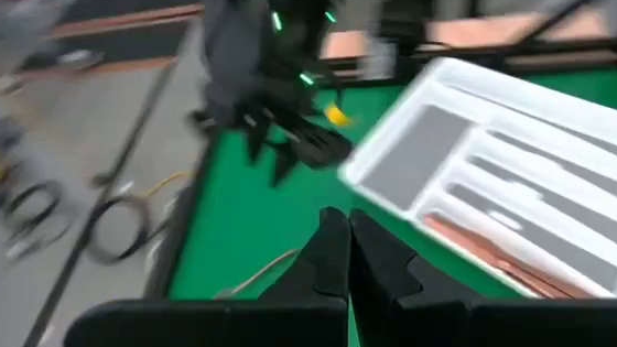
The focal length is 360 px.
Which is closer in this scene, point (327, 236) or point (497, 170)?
point (327, 236)

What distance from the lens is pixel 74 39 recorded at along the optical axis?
2.885 m

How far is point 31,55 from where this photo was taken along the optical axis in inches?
113.72

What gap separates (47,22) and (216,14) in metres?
3.848

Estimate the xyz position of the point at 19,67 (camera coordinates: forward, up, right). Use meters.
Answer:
(2.823, 0.841, -2.295)

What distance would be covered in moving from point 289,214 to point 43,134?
239.6 centimetres

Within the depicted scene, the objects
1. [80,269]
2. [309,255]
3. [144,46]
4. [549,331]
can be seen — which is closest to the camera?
[549,331]

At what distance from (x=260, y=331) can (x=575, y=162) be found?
614 millimetres

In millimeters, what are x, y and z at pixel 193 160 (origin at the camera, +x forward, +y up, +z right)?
(1865, 70, -599)

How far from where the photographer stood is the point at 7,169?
85.91 inches

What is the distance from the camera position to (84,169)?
6.633 ft

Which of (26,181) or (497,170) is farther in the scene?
(26,181)

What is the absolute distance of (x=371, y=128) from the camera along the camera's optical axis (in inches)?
25.63

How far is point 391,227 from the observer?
54.1 cm

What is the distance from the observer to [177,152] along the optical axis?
1.922 meters

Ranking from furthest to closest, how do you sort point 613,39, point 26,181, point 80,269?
point 26,181 → point 80,269 → point 613,39

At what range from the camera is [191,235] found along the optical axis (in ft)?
2.019

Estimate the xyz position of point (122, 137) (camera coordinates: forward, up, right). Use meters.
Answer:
(2.092, 0.214, -1.086)

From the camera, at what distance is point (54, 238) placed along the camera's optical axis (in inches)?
70.72

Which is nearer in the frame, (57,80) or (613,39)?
(613,39)

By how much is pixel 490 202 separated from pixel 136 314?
0.537m

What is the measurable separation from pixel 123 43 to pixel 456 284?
3.140 m

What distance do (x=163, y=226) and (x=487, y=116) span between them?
1508 millimetres
